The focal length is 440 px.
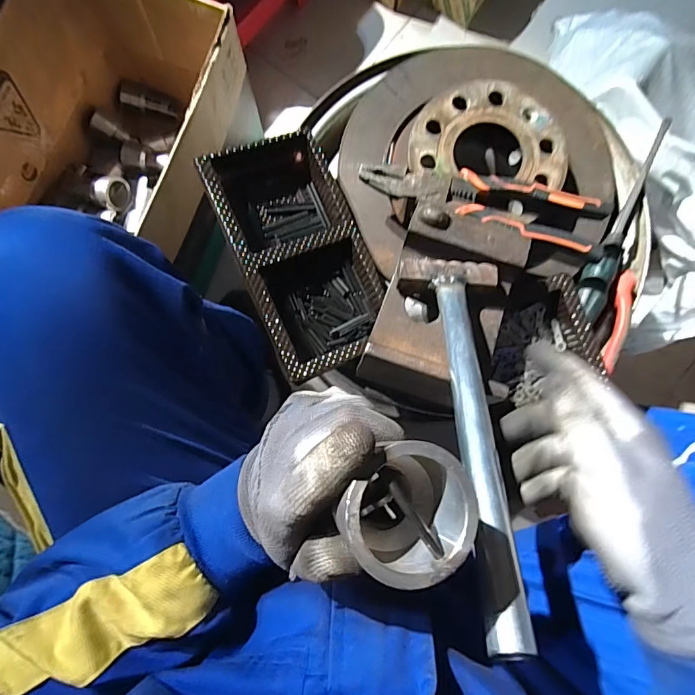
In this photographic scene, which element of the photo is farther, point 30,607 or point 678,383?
point 678,383

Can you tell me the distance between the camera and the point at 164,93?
0.733m

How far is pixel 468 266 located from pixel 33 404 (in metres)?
0.327

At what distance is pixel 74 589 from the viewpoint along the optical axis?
0.254m

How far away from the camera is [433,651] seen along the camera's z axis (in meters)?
0.230

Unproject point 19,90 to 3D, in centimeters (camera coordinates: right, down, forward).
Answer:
(-40.2, -31.5, 53.8)

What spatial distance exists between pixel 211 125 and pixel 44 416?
41.7 cm

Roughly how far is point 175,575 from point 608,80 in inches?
29.56

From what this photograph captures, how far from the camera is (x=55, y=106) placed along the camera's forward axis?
0.588m

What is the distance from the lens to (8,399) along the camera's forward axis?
282mm

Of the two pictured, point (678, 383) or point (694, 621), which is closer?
point (694, 621)

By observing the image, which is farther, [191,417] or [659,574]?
[191,417]

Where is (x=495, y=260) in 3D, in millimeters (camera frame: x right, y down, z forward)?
(122, -71, 361)

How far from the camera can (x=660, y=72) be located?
58.9 cm

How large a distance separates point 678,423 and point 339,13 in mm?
871

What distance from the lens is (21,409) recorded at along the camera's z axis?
28.4 cm

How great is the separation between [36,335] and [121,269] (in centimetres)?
6.5

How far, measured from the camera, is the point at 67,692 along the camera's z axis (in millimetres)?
239

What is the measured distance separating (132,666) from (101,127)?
723 mm

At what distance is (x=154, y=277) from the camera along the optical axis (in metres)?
0.310

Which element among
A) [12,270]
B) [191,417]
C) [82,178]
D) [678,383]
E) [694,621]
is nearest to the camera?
[694,621]

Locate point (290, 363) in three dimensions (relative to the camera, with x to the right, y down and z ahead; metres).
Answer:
(-0.050, 0.014, 0.385)

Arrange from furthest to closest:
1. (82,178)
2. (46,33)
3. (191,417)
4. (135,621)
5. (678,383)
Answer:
(678,383) → (82,178) → (46,33) → (191,417) → (135,621)
